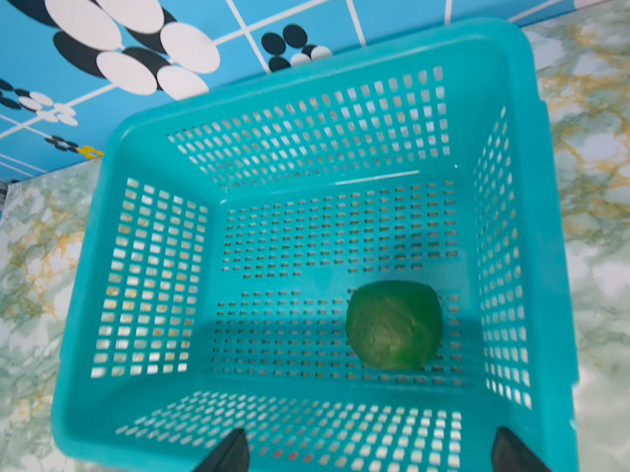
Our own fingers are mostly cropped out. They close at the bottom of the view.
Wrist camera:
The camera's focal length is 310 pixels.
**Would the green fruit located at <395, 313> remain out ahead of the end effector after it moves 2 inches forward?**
yes

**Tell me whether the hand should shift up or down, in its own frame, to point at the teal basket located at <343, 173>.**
up

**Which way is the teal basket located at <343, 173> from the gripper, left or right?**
left

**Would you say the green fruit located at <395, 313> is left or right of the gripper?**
right

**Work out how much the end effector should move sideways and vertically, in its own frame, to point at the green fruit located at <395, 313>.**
0.8 inches right / 1.1 inches down

